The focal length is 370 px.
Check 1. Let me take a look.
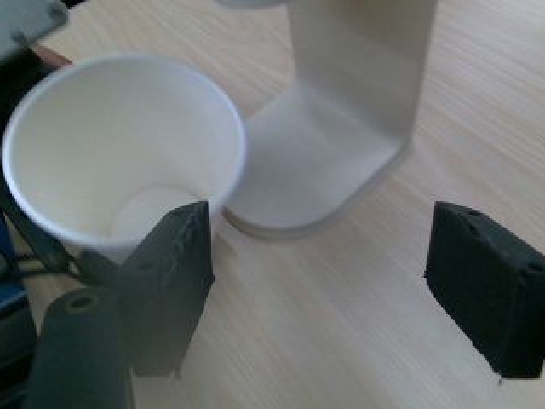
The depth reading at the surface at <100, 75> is 0.163 m.
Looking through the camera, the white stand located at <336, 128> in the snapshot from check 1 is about 0.253 m away.
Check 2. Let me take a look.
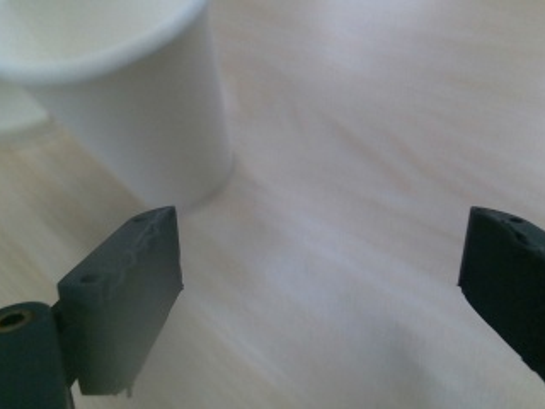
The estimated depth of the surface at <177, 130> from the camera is 0.141 m.
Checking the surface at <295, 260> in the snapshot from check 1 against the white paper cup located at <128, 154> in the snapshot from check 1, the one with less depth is the white paper cup located at <128, 154> in the snapshot from check 1.
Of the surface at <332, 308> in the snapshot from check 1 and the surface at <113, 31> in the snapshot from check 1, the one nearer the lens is the surface at <332, 308> in the snapshot from check 1.
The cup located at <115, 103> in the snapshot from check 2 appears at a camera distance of 0.119 m.
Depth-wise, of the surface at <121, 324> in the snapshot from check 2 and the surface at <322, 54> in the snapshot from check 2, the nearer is the surface at <121, 324> in the snapshot from check 2.
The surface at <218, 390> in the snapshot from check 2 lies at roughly 0.141 m from the camera.
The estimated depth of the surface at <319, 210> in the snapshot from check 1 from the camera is 0.222 m.
